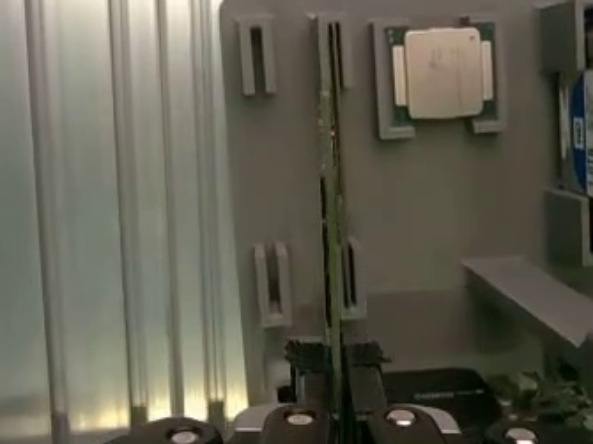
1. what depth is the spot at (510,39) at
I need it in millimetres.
around 344 mm
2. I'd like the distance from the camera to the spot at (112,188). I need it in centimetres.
around 34.9 cm
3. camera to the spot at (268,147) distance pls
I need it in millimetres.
around 342 mm
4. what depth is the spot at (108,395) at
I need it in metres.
around 0.365 m
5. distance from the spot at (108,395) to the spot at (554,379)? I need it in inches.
around 8.9 in
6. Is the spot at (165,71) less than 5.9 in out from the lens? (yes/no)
no
